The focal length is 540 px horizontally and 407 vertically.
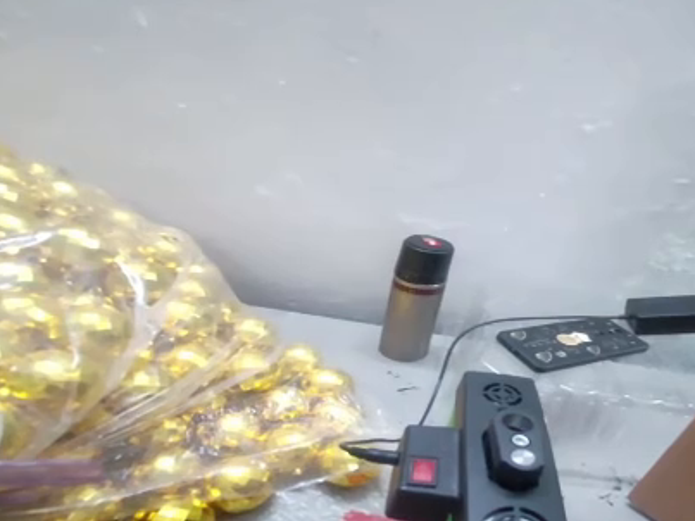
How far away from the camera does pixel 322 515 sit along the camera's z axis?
0.437 metres

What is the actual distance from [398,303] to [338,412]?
19.4 cm

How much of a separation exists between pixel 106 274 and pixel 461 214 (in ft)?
1.311

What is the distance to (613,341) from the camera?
1.677 ft

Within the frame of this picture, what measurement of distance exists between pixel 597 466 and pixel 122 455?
1.433 feet

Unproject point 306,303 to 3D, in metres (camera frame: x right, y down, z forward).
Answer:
(-0.060, 0.089, 0.850)

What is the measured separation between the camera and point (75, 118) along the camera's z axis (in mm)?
748

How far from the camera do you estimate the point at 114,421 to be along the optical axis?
41.3 centimetres

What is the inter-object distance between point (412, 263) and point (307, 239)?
0.216 m

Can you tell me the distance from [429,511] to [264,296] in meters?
0.640

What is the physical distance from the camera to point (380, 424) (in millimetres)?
488

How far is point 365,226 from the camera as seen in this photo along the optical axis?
0.740 meters

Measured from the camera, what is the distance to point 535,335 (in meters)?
0.515

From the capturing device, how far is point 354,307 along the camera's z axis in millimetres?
827

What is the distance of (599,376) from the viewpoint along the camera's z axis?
0.476 meters

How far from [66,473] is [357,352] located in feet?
1.353

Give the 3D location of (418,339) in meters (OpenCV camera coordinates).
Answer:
(0.090, 0.132, 0.669)

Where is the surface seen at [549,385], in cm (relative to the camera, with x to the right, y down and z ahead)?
(18.6, 15.1, 46.0)
